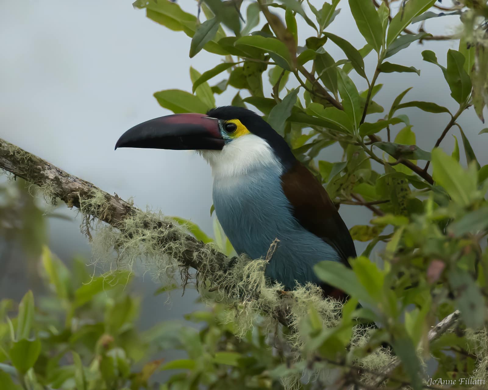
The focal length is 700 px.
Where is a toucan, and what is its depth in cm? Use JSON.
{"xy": [258, 191], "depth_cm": 60.1}
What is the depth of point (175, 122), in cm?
59.1
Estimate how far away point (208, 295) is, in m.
0.549
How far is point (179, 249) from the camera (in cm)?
52.7
